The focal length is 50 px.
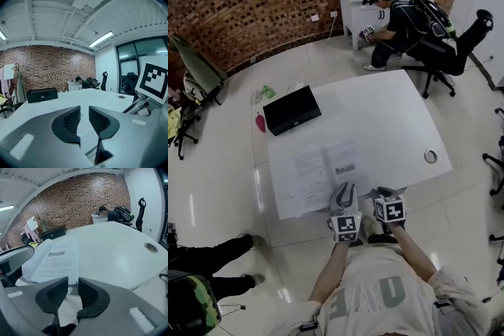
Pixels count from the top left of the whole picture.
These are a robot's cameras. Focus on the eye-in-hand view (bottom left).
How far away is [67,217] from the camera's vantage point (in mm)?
1725

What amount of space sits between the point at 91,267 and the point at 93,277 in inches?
1.22

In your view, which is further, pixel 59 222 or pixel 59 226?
pixel 59 222

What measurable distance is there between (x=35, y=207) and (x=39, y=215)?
0.403m

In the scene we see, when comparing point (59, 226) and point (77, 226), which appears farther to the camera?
point (77, 226)

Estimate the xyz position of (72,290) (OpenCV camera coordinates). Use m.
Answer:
(-0.023, 0.087, 0.103)

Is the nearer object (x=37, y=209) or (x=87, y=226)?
(x=87, y=226)

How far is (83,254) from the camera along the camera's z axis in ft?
0.641

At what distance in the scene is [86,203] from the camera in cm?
148.9

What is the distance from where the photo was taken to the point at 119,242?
213mm

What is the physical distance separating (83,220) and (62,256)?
2.075m

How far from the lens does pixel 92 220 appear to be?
189.1 cm

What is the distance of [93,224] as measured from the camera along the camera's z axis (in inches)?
20.51

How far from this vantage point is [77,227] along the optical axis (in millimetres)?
2012

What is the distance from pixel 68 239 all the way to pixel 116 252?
28.0 cm

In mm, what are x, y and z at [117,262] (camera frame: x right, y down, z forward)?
(97, 29, 142)

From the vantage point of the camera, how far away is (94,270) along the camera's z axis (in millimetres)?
138
